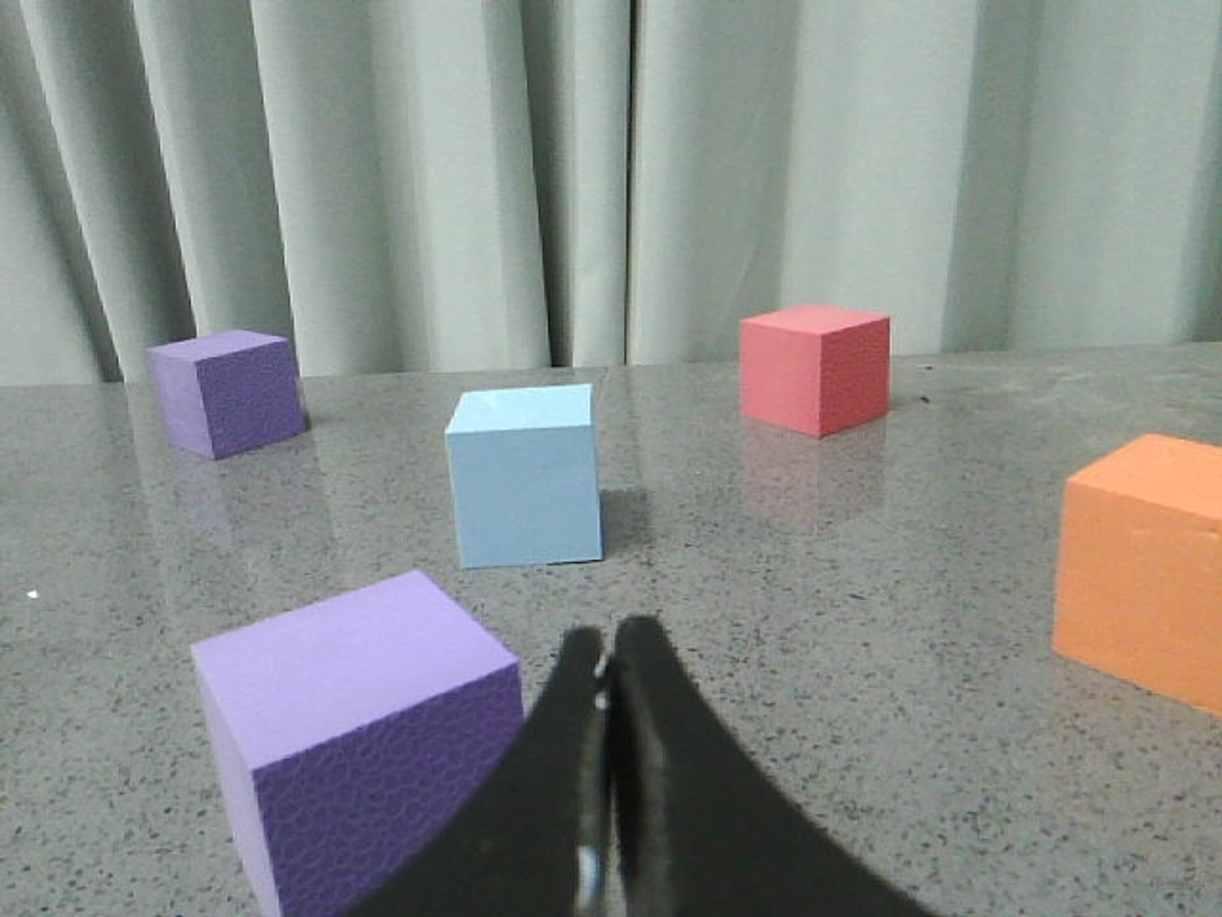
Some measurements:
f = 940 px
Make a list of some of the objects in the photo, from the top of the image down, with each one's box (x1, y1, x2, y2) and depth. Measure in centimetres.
- red cube: [741, 306, 890, 436], 51.7 cm
- purple cube: [149, 331, 306, 458], 54.8 cm
- light blue cube: [445, 384, 603, 567], 38.4 cm
- orange cube: [1052, 436, 1222, 716], 28.3 cm
- purple cube: [191, 571, 523, 917], 19.7 cm

